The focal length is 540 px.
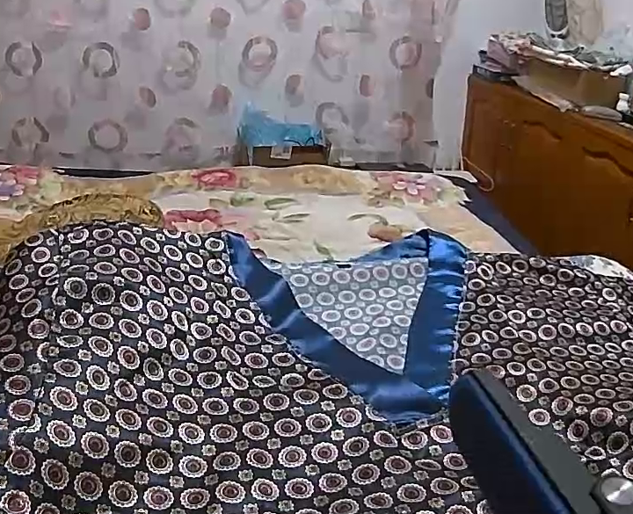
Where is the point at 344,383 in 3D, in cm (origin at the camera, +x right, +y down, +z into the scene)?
(1.9, 8.1, 34.6)

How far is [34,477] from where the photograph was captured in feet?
0.747

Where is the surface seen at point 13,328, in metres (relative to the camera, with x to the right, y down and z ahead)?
(-0.187, 0.047, 0.302)

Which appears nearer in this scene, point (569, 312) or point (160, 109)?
point (569, 312)

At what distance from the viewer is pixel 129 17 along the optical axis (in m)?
1.758

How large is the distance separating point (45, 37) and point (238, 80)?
2.461 feet

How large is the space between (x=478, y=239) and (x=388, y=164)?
0.985m

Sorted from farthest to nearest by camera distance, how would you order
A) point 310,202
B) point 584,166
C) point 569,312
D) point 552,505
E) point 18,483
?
point 584,166
point 310,202
point 569,312
point 18,483
point 552,505

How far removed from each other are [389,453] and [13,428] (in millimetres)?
205

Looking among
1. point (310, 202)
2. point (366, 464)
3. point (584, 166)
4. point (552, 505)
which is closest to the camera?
point (552, 505)

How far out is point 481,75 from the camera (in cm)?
213.5

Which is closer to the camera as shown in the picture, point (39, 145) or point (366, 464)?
point (366, 464)

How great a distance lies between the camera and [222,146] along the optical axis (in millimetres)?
2049

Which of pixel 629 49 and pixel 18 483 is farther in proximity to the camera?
pixel 629 49

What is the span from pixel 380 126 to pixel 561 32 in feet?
2.993

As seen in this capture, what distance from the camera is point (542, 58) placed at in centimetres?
170.0

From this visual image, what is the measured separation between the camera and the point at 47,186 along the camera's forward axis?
48.13 inches

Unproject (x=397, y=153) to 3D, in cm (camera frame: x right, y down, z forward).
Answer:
(34.3, -42.2, 221.8)

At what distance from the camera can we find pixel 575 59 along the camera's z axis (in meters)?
1.585

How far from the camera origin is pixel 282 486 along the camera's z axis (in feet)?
0.874

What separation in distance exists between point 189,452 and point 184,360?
0.072 meters

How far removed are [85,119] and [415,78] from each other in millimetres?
1309

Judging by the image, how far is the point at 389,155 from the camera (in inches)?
87.01
